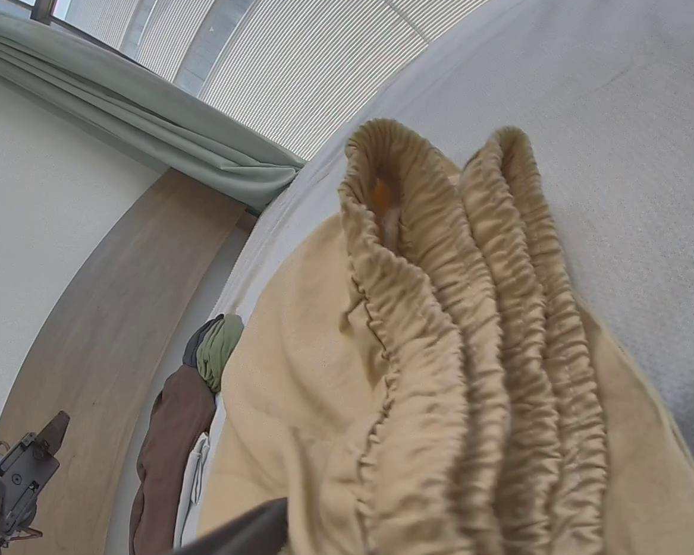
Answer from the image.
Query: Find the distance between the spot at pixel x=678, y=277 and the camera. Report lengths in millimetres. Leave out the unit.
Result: 47
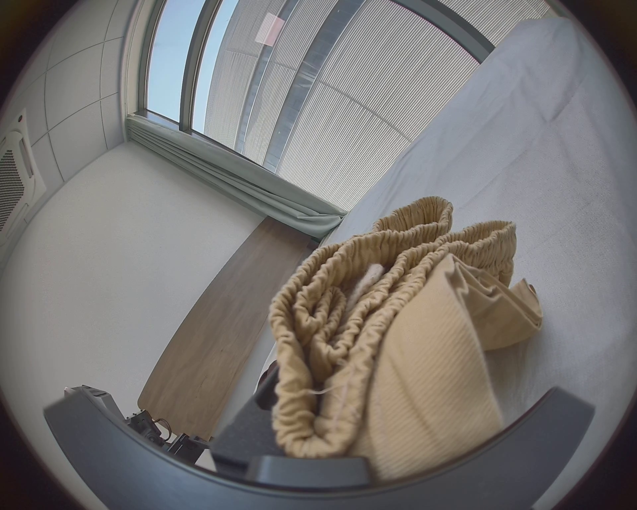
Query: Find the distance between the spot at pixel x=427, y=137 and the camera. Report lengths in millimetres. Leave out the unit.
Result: 515
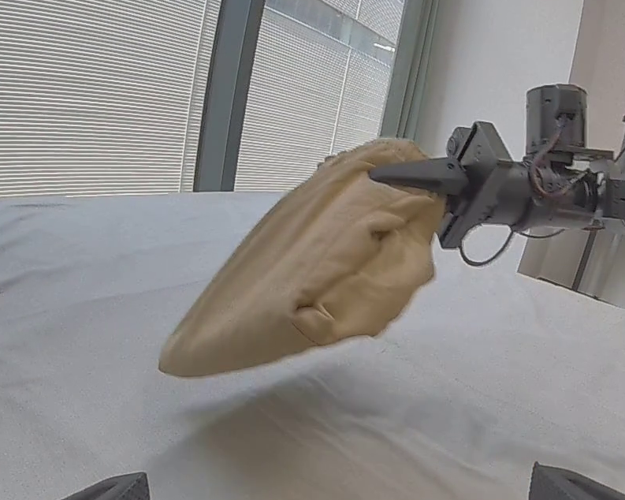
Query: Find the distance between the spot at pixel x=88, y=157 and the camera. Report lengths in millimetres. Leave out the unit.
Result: 1229
